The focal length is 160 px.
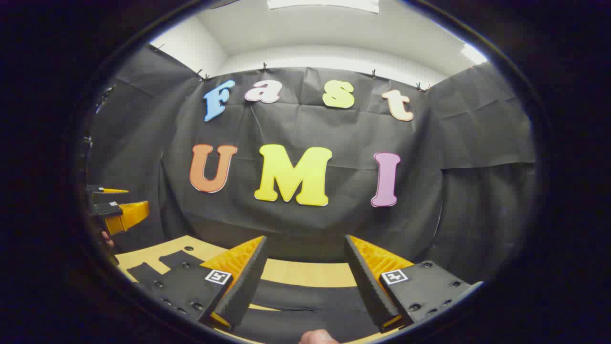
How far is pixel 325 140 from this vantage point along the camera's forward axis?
749 millimetres

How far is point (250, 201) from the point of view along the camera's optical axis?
0.696 m

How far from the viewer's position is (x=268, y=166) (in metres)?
0.719

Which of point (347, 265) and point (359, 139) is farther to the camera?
point (359, 139)

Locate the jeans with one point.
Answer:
(296, 298)

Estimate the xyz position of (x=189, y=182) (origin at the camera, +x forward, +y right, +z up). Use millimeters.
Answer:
(620, -605, -40)

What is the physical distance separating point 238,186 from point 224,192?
0.286 feet

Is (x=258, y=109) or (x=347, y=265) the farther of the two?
(x=258, y=109)

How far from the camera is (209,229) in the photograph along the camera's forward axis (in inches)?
24.63

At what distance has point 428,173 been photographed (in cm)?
71.8

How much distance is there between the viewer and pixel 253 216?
2.267 ft

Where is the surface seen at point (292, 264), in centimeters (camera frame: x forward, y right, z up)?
(62.2, -6.6, -48.3)

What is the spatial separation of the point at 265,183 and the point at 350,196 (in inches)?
16.12

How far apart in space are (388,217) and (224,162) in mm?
910

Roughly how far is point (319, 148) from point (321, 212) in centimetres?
34.9

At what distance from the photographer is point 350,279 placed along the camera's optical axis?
49.4cm

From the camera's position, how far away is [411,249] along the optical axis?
0.680m
